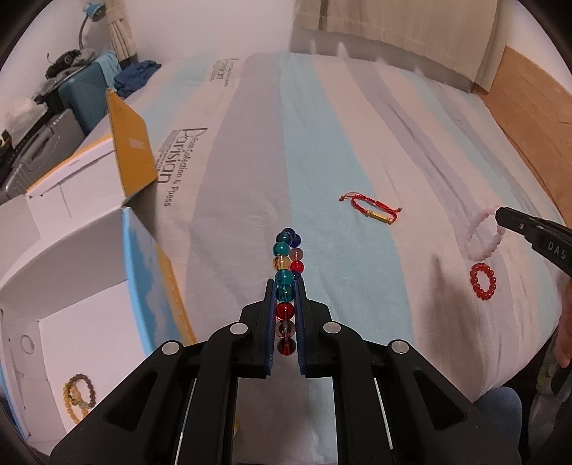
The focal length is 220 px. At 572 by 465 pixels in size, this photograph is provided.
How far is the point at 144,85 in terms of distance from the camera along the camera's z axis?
679 mm

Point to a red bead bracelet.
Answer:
(483, 286)

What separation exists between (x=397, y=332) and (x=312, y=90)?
0.701 m

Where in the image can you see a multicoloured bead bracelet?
(286,264)

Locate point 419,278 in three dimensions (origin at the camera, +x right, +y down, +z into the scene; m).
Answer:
(0.195, 0.062, 0.270)

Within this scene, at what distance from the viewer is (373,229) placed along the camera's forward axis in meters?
0.308

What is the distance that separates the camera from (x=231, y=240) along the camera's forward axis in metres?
0.289

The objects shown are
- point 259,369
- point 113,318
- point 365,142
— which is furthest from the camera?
point 365,142

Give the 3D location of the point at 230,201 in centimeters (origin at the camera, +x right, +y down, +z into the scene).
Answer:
(-8.3, -5.0, 32.8)

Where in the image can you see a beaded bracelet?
[79, 397]

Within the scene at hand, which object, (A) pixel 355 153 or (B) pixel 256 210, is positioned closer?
(B) pixel 256 210

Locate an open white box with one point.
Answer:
[89, 286]

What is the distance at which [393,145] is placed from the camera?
0.452 meters

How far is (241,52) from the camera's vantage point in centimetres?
77.4

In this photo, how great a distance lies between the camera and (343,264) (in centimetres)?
27.9

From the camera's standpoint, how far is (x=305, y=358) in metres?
0.065

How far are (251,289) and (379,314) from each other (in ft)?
0.534

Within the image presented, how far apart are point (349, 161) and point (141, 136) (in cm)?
38.0

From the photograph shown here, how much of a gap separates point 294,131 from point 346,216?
0.252m

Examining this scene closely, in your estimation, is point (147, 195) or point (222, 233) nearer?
point (222, 233)

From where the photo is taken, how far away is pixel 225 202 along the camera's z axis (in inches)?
12.84

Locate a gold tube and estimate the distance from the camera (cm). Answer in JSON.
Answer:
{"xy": [377, 217], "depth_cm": 31.3}
